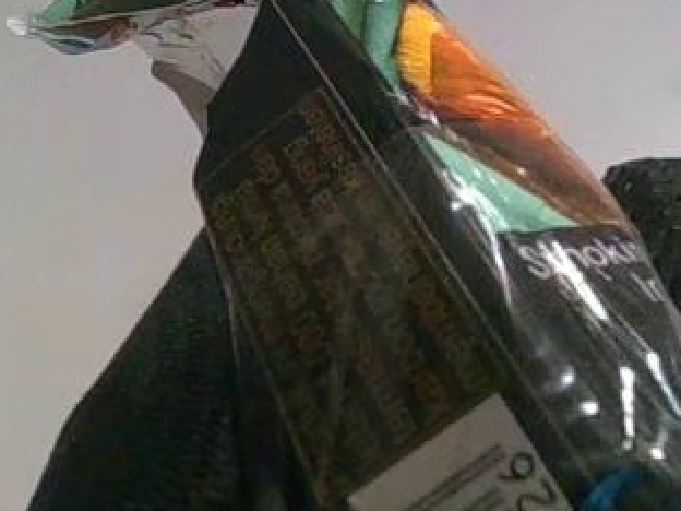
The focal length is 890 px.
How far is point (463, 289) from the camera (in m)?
0.057
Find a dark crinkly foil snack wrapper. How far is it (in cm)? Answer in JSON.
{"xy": [516, 481], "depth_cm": 5.6}
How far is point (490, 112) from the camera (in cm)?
6.4
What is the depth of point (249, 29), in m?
0.075
